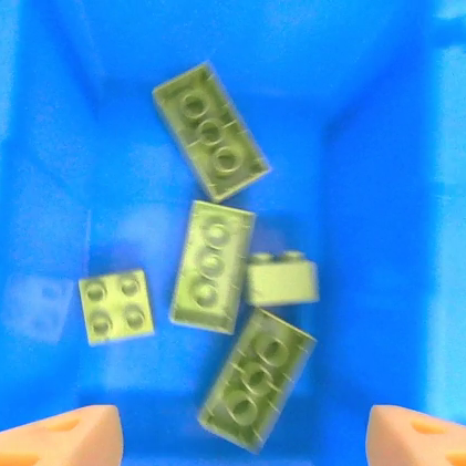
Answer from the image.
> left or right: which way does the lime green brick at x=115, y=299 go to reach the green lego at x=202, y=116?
right
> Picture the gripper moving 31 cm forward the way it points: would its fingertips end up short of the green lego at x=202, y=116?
no
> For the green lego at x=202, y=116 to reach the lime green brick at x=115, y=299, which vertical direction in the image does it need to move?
down
